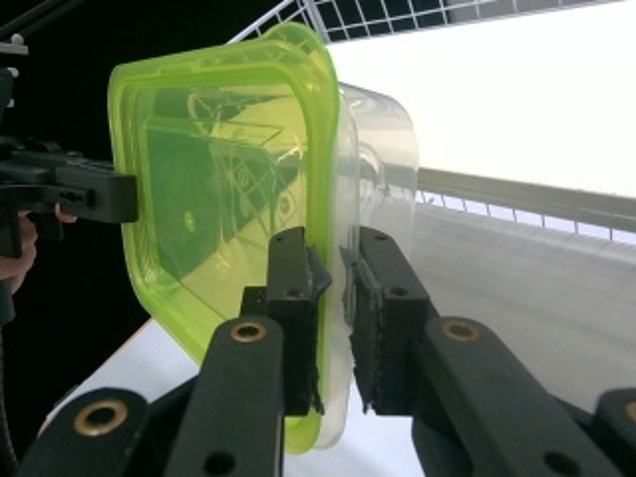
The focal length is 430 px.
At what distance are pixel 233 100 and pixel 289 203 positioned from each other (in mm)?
48

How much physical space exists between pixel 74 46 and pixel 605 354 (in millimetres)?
1113

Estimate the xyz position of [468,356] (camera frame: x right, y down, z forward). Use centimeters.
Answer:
(2.1, 1.7, 6.3)

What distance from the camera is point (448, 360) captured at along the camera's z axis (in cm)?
6.1

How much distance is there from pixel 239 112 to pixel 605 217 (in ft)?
1.114

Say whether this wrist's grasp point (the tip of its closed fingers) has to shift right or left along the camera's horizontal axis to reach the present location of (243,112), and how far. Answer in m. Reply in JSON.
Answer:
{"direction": "left", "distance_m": 0.031}

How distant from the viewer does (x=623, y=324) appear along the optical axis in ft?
1.013

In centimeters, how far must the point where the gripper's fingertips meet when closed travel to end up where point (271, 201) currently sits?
6.5

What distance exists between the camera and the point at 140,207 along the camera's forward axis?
0.757 feet

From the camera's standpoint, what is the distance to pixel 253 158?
0.172 metres

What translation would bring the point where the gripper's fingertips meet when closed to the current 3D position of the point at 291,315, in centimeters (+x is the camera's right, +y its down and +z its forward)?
(-0.7, 0.7, -3.8)

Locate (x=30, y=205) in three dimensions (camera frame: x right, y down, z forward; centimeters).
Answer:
(-14.7, -1.7, 21.1)

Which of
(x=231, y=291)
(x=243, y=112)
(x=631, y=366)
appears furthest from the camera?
(x=631, y=366)

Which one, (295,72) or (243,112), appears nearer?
(295,72)

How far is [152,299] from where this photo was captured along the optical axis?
0.792ft

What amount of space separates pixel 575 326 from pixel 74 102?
1.060m

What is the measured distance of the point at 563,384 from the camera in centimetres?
29.7

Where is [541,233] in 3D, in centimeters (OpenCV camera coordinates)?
(19.6, -0.4, 39.2)

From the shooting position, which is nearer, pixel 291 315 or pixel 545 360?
pixel 291 315

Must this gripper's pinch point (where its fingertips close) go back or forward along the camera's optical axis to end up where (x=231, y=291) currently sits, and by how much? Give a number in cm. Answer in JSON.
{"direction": "forward", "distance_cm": 9.9}

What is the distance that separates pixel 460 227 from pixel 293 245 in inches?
14.61

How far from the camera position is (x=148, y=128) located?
21.3 centimetres

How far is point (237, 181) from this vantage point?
0.181m

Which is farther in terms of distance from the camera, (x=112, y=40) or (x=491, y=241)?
(x=112, y=40)

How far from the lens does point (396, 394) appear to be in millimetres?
76

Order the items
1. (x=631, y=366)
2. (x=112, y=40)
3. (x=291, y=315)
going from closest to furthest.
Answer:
(x=291, y=315), (x=631, y=366), (x=112, y=40)

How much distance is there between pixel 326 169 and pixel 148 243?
18.5 cm
